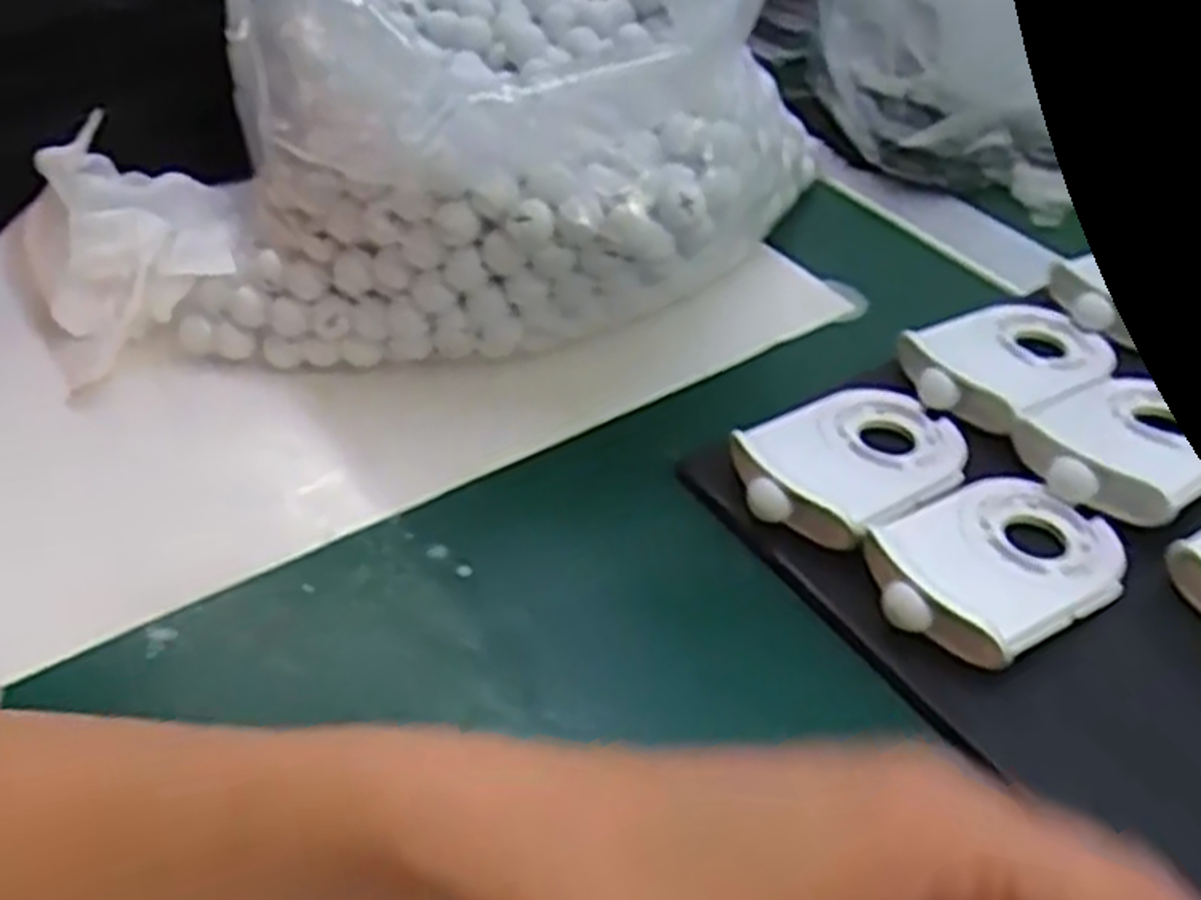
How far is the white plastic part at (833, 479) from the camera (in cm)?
38.7
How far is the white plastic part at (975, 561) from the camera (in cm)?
35.5
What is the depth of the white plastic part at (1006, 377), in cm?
42.6
